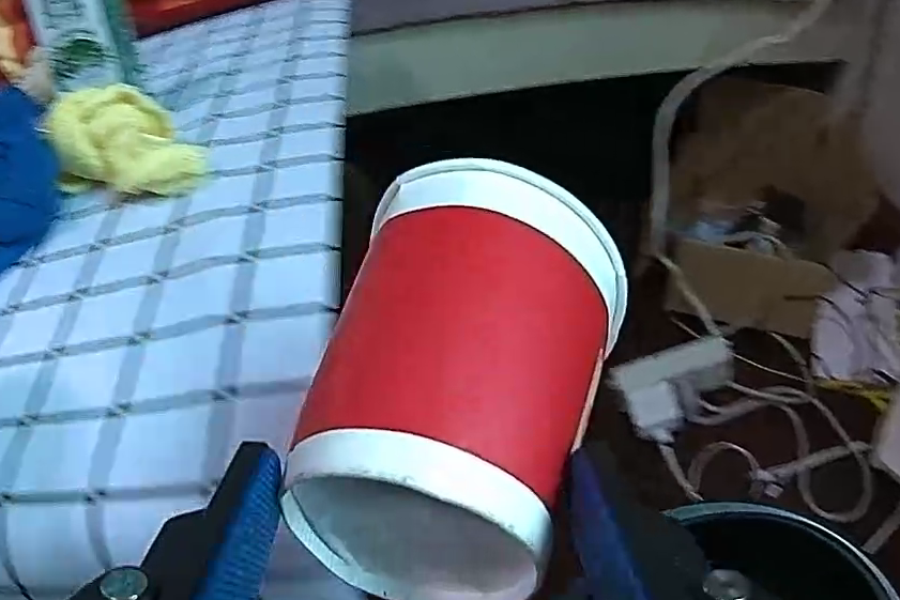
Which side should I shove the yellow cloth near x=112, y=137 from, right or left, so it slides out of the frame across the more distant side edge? left
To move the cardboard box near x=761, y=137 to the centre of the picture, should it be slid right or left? left
